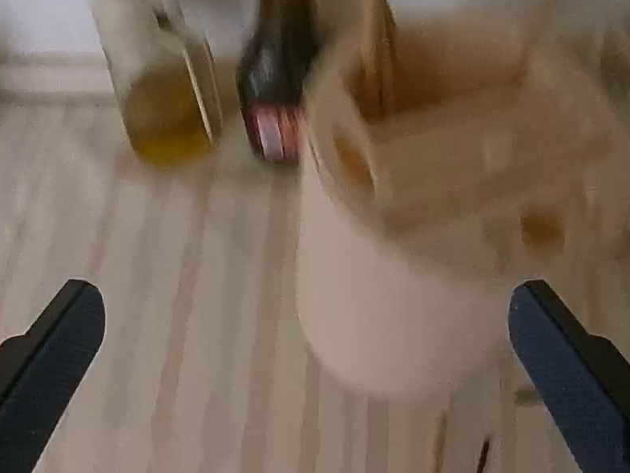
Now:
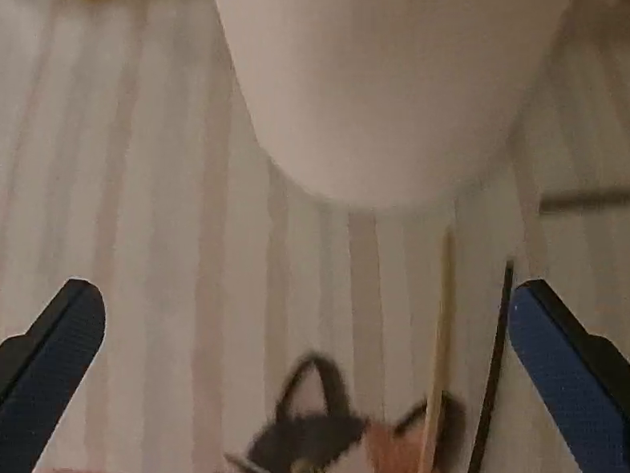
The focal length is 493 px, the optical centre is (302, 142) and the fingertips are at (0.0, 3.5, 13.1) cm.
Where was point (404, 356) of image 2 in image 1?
out of view
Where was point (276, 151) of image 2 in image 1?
[318, 346]
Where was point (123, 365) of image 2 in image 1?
out of view
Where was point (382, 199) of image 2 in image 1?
[396, 388]
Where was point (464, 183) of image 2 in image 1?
[460, 377]
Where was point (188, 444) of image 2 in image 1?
out of view
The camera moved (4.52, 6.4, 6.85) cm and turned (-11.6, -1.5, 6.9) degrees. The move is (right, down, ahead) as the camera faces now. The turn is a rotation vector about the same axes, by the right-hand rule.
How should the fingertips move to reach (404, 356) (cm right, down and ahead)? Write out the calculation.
Same point in image 1: out of view, so can't triangulate
Depth by eye ~ 22.6 cm
Right of the camera ~ 5.1 cm
Down from the camera ~ 10.7 cm
Offset = (right, down, depth) - fingertips = (5.1, 10.7, 22.6) - (0.0, 3.5, 13.1) = (5.1, 7.2, 9.5) cm
Is that point where the fingertips would close? no
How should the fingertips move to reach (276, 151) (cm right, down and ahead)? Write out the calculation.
Same point in image 1: (318, 346)
Lens distortion: too large to triangulate
Depth by eye ~ 25.0 cm
Right of the camera = (x - centre x) * depth / focal length = (276 - 302) * 25.0 / 493 = -1.3 cm
Down from the camera = (y - centre y) * depth / focal length = (151 - 142) * 25.0 / 493 = 0.5 cm
Offset = (right, down, depth) - fingertips = (-1.3, 0.5, 25.0) - (0.0, 3.5, 13.1) = (-1.3, -3.0, 11.9) cm
Is that point where the fingertips would close? no
